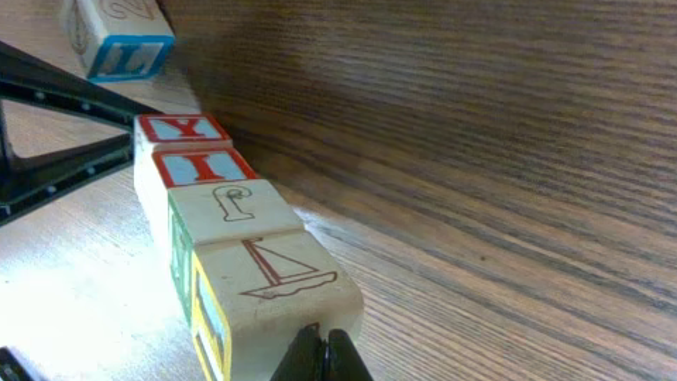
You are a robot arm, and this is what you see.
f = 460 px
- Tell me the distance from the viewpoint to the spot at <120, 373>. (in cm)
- 31.6 centimeters or so.
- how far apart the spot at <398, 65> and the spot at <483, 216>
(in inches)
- It comes to 1.9 inches.
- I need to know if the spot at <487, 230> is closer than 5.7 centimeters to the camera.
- no
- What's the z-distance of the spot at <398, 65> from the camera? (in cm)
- Roughly 13.2 centimeters.
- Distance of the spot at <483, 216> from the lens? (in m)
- Roughly 0.128 meters from the viewpoint.
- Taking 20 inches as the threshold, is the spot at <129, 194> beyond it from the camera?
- no
